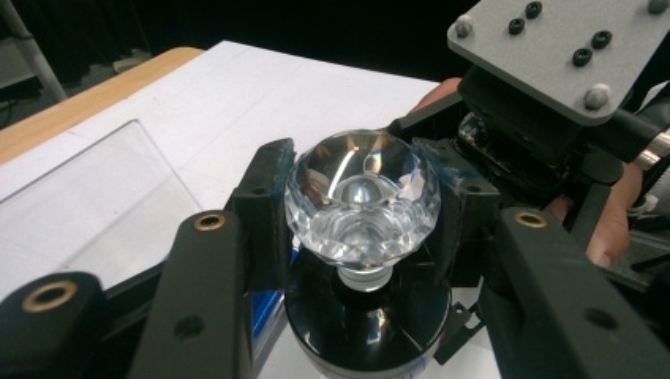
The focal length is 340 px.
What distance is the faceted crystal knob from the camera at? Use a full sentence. The camera sees the faceted crystal knob at a depth of 89 millimeters.
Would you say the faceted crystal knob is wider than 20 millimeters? yes
